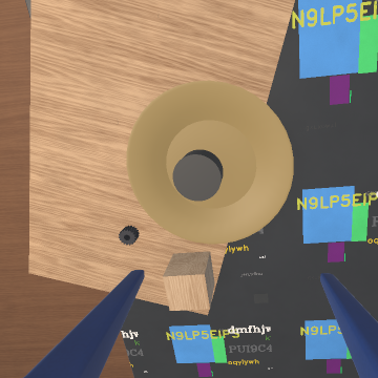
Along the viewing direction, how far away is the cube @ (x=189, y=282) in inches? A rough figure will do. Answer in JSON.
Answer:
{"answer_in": 13}
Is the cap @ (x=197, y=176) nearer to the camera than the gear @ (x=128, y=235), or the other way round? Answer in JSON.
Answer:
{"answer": "cap"}
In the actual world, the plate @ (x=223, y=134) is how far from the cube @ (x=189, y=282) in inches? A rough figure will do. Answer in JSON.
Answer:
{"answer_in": 7}
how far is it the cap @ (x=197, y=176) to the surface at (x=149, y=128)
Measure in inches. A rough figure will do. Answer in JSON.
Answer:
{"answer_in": 3}
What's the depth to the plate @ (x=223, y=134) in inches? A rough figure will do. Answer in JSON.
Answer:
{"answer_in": 12}
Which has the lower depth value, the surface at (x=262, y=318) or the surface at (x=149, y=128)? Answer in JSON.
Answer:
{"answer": "surface at (x=149, y=128)"}
